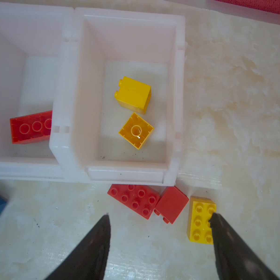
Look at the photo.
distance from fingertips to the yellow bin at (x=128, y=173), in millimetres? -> Approx. 102 mm
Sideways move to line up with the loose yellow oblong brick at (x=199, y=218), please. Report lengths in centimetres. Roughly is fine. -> 5 cm to the right
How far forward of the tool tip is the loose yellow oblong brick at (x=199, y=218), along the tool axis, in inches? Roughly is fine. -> Approx. 3 in
